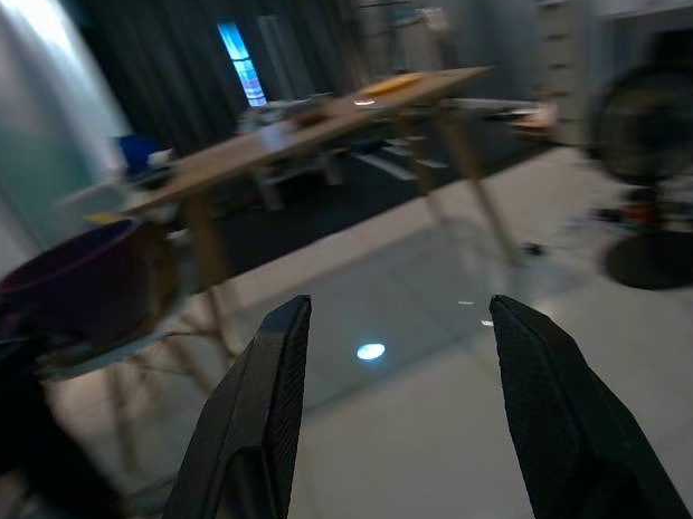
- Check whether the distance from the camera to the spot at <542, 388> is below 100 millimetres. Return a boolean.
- true
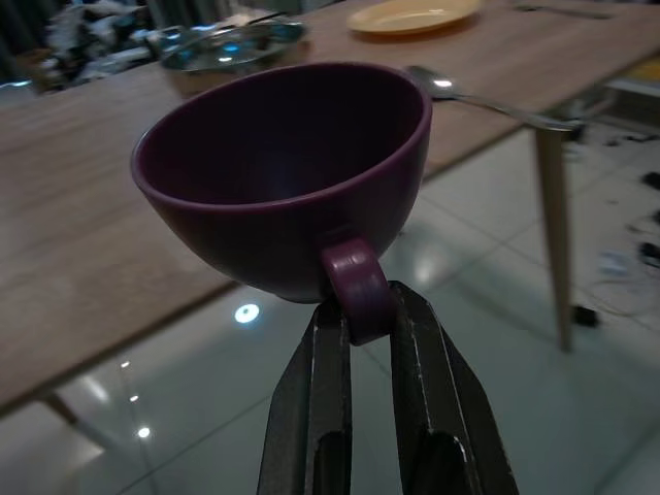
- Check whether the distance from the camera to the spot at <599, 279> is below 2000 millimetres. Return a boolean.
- true
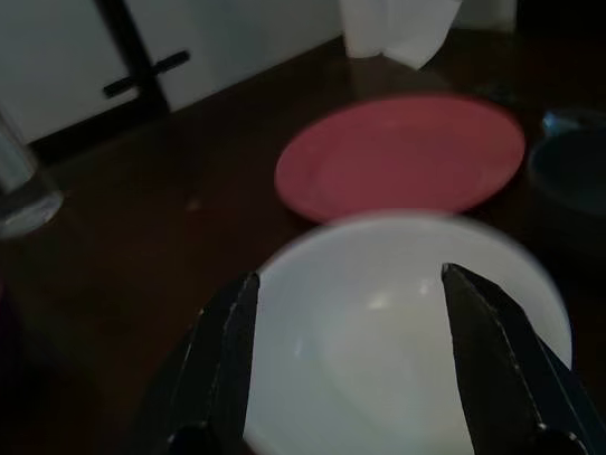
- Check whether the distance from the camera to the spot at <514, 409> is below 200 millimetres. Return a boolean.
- true
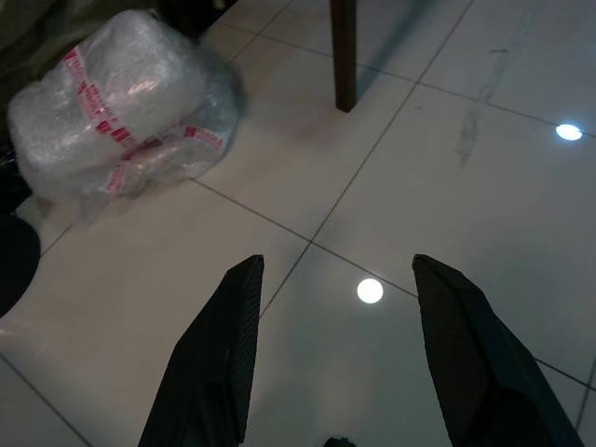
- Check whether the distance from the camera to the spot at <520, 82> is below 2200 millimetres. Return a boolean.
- true
